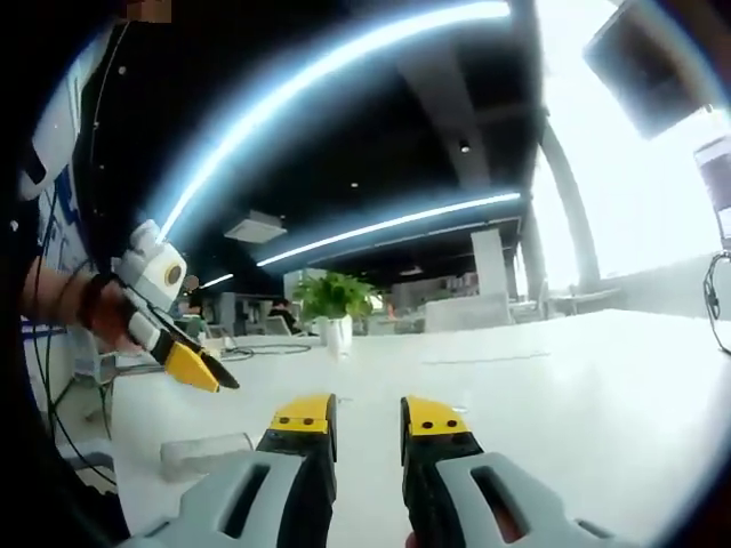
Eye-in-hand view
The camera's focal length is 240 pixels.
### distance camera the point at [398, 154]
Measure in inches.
Roughly 106.4 in

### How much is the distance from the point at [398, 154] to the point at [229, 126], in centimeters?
Roughly 202.1 cm

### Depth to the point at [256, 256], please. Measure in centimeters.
Roughly 486.5 cm

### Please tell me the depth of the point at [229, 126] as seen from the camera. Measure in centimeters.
Roughly 177.1 cm

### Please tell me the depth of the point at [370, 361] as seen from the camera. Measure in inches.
Roughly 24.4 in

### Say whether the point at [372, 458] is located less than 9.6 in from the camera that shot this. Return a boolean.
True

